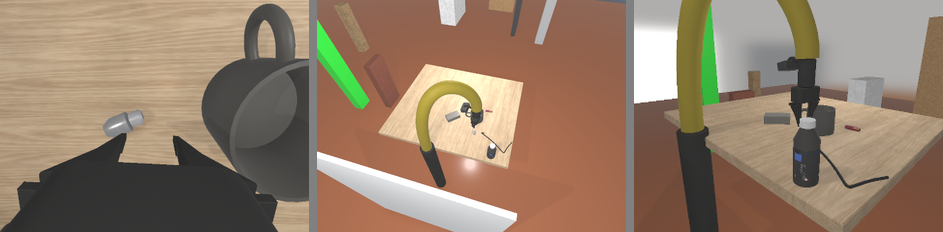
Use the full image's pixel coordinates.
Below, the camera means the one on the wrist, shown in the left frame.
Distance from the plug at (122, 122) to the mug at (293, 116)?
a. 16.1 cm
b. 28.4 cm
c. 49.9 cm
a
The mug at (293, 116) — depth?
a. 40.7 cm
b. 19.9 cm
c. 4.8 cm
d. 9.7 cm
b
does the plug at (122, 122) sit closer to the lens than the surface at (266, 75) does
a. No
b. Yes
a
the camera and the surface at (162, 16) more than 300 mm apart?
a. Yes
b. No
b
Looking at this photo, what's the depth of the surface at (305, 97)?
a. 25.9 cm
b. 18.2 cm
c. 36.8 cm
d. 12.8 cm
b
